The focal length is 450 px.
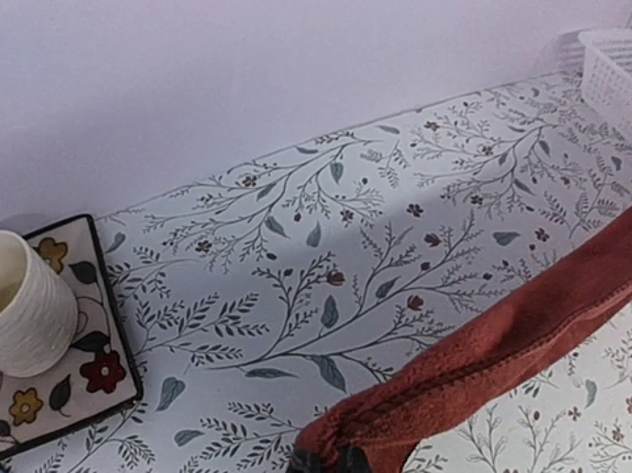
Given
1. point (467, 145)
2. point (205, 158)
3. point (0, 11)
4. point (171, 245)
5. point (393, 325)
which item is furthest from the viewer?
point (467, 145)

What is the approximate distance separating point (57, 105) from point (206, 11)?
149 mm

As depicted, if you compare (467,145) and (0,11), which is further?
(467,145)

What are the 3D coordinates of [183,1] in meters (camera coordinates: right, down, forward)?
(-0.108, -0.189, 0.318)

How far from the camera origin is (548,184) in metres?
0.48

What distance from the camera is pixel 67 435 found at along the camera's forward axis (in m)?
0.30

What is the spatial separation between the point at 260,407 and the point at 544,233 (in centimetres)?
33.7

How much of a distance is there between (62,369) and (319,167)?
1.073 feet

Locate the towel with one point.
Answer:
(541, 323)

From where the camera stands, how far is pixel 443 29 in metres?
0.47

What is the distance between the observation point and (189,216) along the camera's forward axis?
0.44 meters

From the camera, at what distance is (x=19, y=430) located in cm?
28.3

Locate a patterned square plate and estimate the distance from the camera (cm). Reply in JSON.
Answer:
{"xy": [36, 393], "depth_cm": 30.8}

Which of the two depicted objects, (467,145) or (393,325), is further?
(467,145)

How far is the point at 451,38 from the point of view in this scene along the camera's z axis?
19.31 inches

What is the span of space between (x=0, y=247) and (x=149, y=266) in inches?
5.54

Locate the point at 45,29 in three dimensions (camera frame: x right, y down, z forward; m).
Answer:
(-0.206, -0.157, 0.273)

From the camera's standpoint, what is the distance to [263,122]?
45.8 cm

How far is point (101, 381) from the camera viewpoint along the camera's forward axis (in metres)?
0.32
